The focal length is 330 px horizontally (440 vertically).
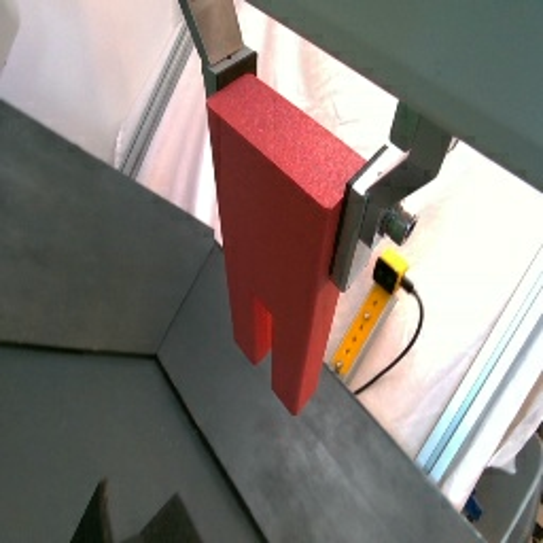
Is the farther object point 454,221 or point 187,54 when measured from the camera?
point 187,54

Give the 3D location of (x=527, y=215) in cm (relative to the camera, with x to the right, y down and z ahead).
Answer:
(41.7, -7.0, 52.4)

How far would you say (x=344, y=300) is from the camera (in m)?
0.632

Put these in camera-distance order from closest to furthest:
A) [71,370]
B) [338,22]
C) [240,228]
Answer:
[338,22] < [240,228] < [71,370]

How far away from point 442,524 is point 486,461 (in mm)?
113

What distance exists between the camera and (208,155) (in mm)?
881

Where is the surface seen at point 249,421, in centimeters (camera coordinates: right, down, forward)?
(-2.3, 15.8, 47.6)

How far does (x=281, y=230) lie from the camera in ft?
0.403

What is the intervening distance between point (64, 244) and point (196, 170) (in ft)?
1.670

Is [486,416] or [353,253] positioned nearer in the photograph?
[353,253]

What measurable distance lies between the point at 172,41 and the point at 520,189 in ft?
2.982

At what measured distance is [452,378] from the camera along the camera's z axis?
1.739 ft

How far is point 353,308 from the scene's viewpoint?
0.623 meters

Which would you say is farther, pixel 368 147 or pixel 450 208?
pixel 368 147

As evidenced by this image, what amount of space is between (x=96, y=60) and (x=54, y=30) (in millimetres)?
104

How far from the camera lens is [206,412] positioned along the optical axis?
481 millimetres

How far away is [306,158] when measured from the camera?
0.364 ft

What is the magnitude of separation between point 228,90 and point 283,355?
99mm

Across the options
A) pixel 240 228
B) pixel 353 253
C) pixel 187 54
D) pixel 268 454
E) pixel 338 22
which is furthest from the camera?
pixel 187 54

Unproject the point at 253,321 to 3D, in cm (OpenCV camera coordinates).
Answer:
(-0.7, 2.0, 18.6)

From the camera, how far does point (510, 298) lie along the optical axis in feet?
1.653

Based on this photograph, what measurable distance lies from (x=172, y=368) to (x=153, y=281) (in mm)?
110

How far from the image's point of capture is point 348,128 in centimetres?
71.1
